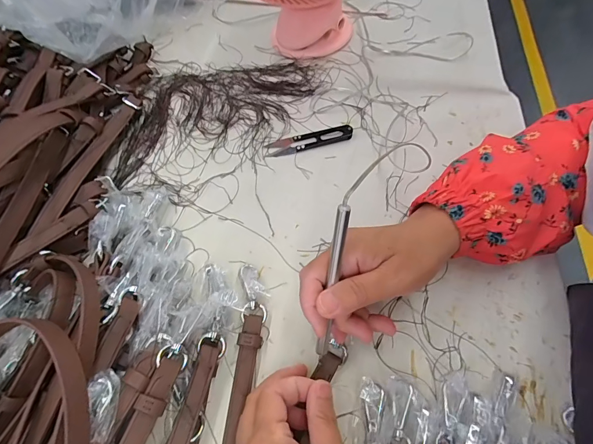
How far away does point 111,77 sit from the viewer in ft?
1.402

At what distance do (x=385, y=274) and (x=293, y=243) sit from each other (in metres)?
0.121

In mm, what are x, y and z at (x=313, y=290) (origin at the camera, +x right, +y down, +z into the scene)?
(12, 49, 248)

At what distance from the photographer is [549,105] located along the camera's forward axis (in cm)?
198.0

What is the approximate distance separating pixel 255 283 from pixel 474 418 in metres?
0.194

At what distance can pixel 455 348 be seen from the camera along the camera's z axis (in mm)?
295

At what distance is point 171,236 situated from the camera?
0.341m

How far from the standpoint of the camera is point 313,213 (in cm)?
36.4

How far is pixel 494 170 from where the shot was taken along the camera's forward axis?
283mm

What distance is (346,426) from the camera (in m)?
0.270

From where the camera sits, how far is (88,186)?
34.6 cm

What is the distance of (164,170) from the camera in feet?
1.263

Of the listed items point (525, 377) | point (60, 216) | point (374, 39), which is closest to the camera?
point (525, 377)

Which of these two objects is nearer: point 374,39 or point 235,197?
point 235,197

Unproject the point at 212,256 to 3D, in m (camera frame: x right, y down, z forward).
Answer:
(-0.083, 0.034, 0.343)

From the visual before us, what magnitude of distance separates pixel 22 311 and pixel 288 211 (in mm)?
252

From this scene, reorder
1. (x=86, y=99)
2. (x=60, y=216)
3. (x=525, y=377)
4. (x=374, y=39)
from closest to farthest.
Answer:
(x=525, y=377), (x=60, y=216), (x=86, y=99), (x=374, y=39)

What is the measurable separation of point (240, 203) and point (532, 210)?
10.37 inches

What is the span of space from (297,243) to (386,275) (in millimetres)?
120

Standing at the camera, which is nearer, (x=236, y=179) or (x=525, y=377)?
(x=525, y=377)

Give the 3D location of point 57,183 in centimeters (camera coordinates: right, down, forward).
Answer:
(-23.6, -3.8, 34.2)

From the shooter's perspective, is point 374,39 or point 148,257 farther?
point 374,39

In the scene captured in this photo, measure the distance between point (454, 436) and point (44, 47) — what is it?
1.760 feet
